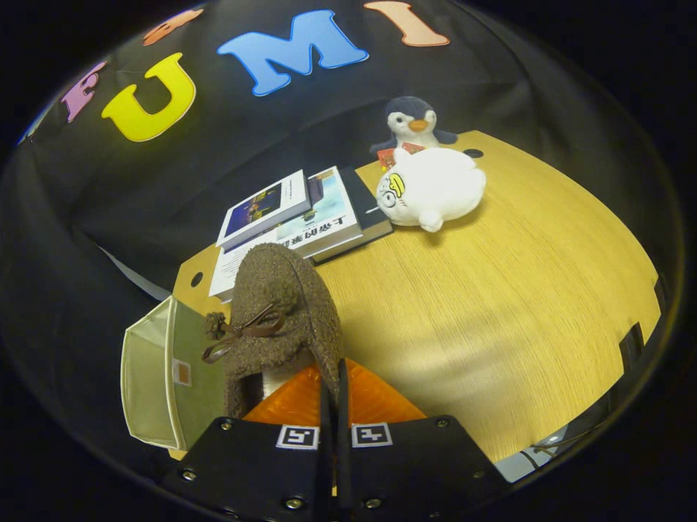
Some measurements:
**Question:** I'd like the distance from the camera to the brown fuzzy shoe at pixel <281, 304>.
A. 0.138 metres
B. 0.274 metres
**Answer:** A

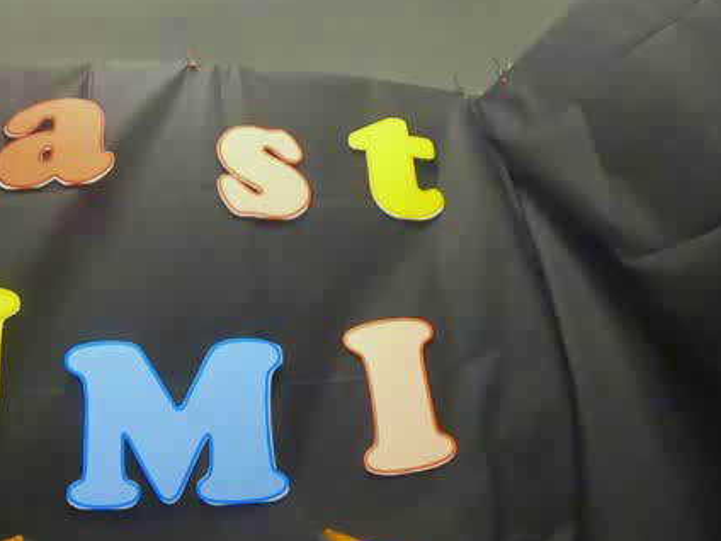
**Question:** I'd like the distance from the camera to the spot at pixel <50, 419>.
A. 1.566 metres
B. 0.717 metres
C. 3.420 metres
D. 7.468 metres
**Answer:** B

